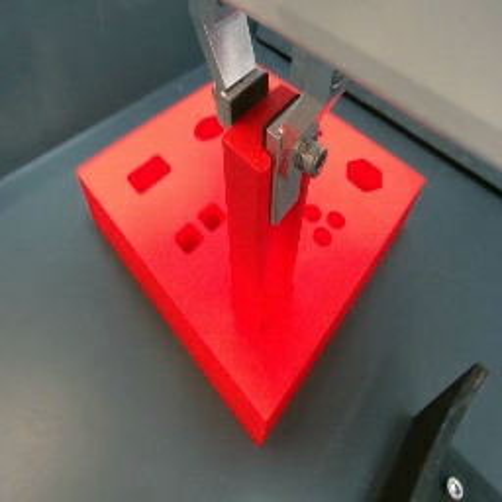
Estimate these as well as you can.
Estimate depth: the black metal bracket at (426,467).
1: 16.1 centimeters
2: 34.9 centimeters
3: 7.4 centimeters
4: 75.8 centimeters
1
